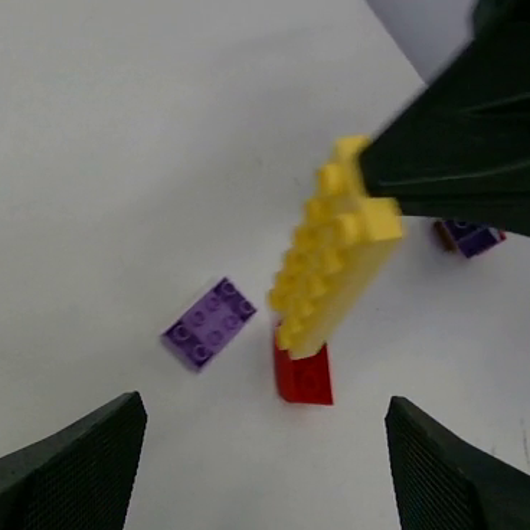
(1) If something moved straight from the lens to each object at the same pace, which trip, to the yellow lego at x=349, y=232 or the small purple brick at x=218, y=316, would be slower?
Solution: The small purple brick
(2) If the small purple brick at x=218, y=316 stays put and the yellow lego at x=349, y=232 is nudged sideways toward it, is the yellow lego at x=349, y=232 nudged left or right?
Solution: Left
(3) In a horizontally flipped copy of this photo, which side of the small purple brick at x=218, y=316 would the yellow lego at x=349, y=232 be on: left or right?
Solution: Left
